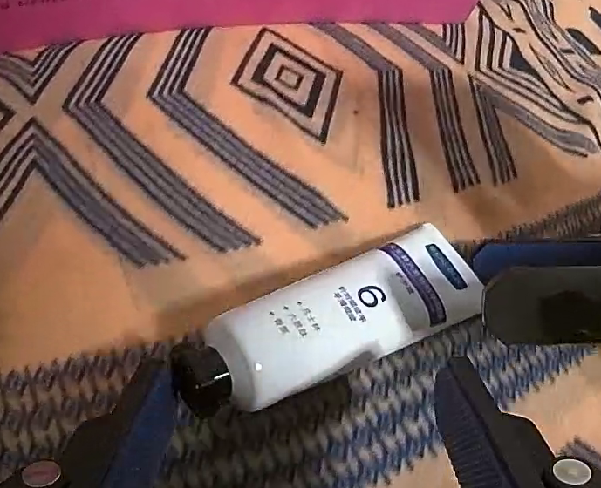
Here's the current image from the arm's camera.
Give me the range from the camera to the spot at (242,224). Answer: 16.6 centimetres.
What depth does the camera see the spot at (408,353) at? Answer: 15.5 centimetres.
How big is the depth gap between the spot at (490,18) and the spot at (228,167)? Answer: 12.7 centimetres.
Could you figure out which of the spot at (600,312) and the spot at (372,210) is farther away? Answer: The spot at (372,210).
